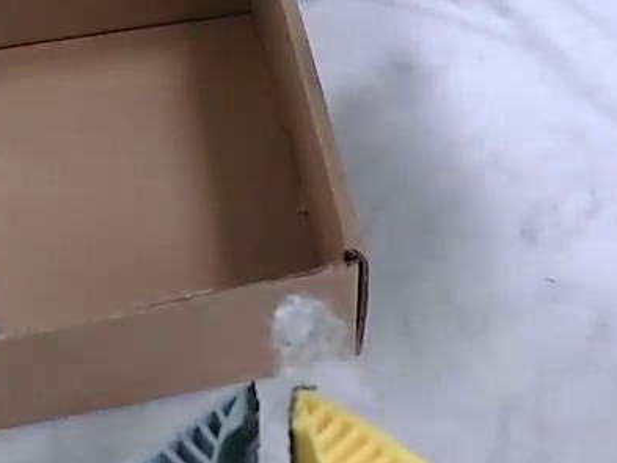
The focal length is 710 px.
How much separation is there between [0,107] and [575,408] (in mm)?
229

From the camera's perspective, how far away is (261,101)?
10.72 inches

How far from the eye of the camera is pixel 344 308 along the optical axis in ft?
0.571

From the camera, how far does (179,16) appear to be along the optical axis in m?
0.292

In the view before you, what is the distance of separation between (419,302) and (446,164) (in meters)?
0.056

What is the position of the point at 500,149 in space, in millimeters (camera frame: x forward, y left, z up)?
(257, -69, 29)

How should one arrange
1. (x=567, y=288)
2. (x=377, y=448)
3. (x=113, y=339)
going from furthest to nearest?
(x=567, y=288) → (x=113, y=339) → (x=377, y=448)

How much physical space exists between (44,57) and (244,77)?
8.1cm

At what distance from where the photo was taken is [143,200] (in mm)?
249

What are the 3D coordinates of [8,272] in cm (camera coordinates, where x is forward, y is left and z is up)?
(23.4, 9.9, -1.4)

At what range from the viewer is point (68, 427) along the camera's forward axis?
8.04 inches

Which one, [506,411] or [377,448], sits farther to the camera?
[506,411]

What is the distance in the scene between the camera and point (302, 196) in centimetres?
24.3

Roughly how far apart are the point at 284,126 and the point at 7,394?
132mm

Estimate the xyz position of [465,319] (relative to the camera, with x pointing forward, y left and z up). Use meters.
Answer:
(0.222, -0.049, -0.028)

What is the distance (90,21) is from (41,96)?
0.037 metres

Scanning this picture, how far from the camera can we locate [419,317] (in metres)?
0.223

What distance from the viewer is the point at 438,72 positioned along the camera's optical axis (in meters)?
0.274

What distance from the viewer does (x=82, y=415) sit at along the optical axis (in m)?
0.205

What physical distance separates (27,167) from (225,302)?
0.434ft

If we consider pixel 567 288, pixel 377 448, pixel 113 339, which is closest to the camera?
pixel 377 448

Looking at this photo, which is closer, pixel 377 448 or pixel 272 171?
pixel 377 448

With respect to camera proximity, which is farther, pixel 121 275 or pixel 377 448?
pixel 121 275
